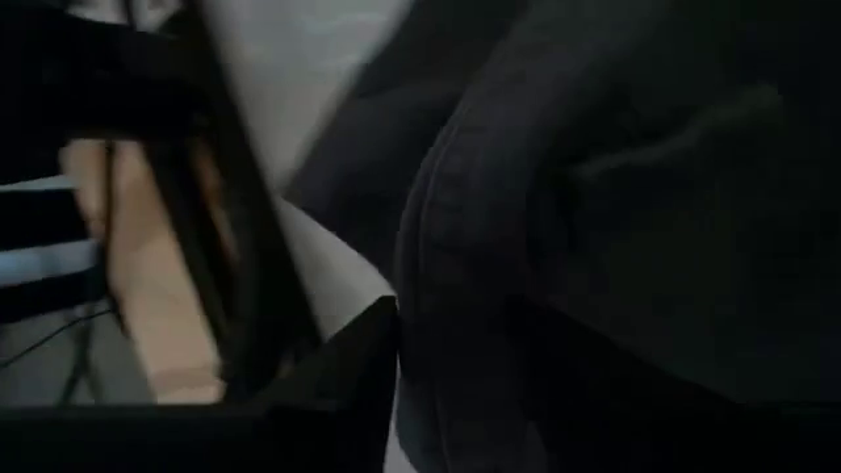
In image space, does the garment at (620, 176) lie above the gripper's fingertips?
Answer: Yes
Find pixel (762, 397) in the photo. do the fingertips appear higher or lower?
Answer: Higher
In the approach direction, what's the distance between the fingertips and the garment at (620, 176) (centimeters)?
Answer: 6.6 centimeters
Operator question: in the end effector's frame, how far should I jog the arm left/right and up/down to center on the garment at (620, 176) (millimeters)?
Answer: Right: 66 millimeters / up: 23 millimeters
